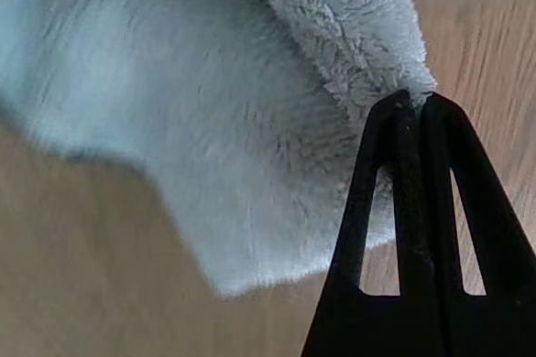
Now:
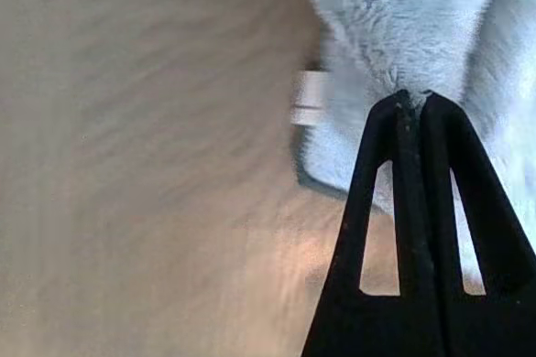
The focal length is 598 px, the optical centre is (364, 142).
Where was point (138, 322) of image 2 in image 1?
out of view
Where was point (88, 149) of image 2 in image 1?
out of view
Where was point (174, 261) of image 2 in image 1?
out of view
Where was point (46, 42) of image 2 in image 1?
out of view
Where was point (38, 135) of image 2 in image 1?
out of view
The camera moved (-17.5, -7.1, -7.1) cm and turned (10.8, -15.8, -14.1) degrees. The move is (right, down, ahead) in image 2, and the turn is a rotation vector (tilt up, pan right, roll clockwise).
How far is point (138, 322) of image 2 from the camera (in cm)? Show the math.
In image 1: out of view, so can't triangulate
Estimated depth: about 24.7 cm
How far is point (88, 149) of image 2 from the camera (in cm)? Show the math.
In image 1: out of view, so can't triangulate
Estimated depth: about 20.9 cm
